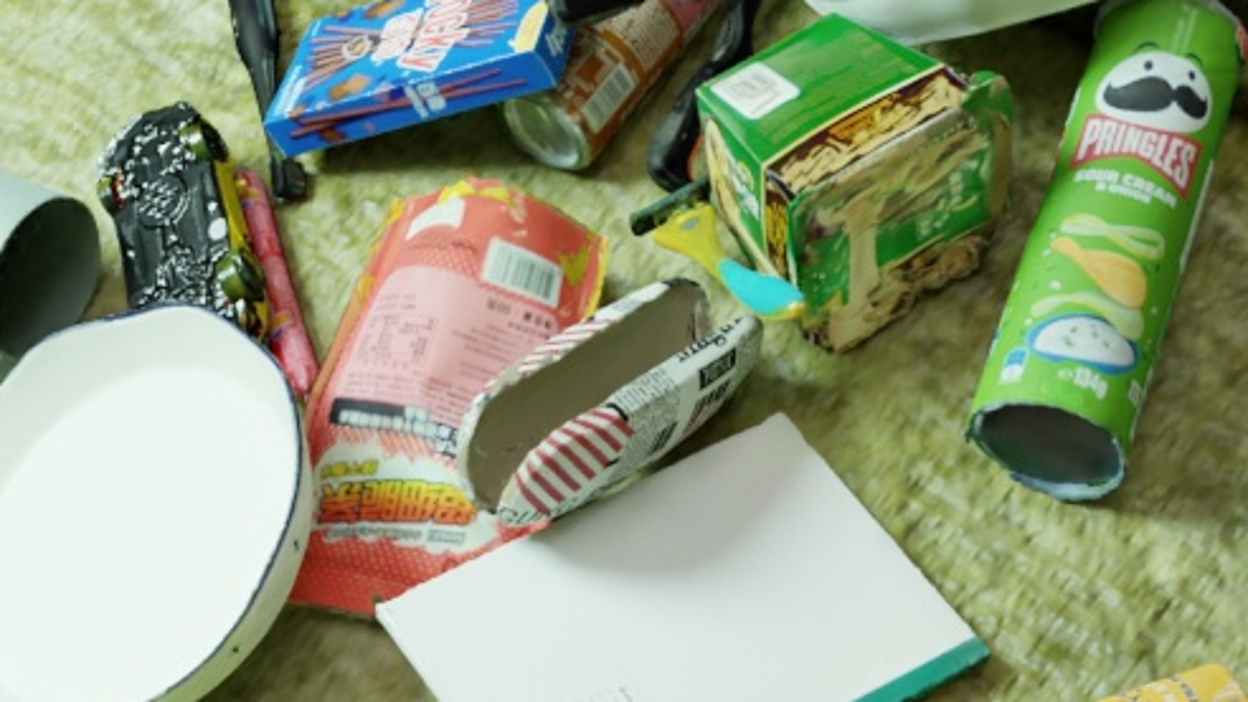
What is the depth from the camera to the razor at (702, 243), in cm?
102.2
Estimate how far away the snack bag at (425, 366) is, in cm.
104.4
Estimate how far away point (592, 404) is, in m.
0.959
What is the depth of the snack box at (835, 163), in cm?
104.7
